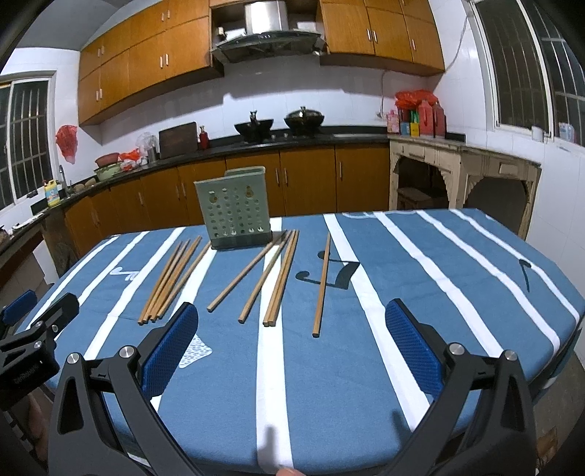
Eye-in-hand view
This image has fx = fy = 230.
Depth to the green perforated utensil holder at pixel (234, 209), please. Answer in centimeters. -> Approx. 42 cm
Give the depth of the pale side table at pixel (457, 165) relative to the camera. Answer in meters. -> Approx. 0.73 m
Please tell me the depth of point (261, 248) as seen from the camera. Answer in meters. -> Approx. 0.45 m
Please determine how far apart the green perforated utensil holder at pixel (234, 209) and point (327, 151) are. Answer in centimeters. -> Approx. 123 cm
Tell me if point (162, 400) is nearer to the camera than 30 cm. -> Yep
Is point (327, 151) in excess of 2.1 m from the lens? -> Nope
